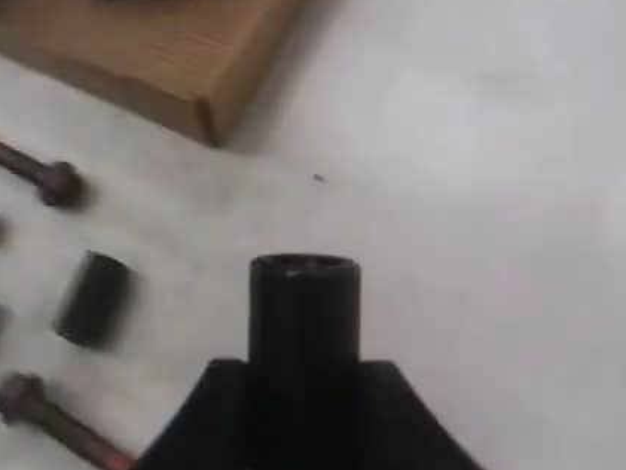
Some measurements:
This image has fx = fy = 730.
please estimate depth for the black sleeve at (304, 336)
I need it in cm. Close to 10.7 centimeters.
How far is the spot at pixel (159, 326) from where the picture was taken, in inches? Close to 11.7 inches.
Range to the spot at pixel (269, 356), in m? 0.109 meters or so.
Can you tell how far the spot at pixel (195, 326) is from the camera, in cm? Estimated at 29.5 centimeters.
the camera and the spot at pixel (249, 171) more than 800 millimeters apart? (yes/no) No.
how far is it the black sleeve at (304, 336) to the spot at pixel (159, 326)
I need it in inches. approx 7.9 inches
